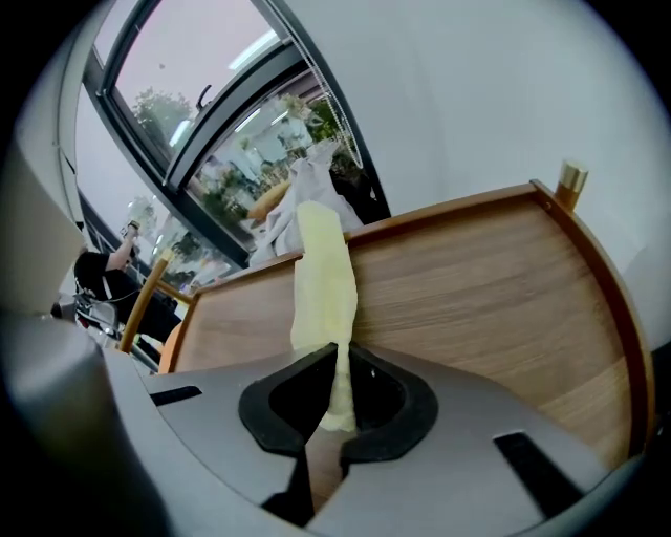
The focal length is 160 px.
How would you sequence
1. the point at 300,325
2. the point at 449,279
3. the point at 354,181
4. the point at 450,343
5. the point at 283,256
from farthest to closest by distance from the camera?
the point at 354,181 → the point at 283,256 → the point at 300,325 → the point at 449,279 → the point at 450,343

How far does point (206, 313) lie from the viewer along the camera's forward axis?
0.25 metres

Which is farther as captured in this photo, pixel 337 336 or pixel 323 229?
pixel 323 229

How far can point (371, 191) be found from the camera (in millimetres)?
511

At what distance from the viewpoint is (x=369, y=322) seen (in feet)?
0.36

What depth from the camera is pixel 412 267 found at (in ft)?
0.38

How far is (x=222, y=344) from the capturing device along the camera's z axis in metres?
0.17

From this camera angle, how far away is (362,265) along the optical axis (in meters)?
0.14

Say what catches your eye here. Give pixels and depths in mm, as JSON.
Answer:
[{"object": "cloth", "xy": [323, 278], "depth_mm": 128}]

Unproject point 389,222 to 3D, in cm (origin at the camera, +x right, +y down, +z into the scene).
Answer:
(4.2, -4.0, 13.7)

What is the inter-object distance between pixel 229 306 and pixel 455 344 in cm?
28.5

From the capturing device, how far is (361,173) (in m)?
0.50

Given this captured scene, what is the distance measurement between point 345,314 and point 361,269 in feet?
0.14

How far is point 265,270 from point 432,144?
326mm

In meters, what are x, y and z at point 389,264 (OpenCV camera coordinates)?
(0.038, -0.002, 0.128)

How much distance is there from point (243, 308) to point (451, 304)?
0.23 metres

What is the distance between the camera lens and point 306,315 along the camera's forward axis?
0.12m
